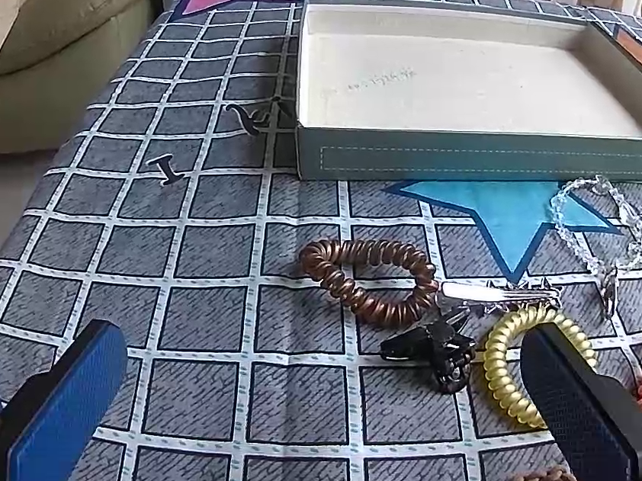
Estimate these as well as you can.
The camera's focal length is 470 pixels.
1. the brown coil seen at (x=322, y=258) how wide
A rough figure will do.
around 5 cm
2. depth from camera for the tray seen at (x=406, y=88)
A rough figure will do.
around 33 cm
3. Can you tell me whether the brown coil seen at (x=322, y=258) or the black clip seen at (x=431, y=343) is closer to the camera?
the black clip
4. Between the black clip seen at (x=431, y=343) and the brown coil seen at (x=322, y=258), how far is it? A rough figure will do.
around 6 cm
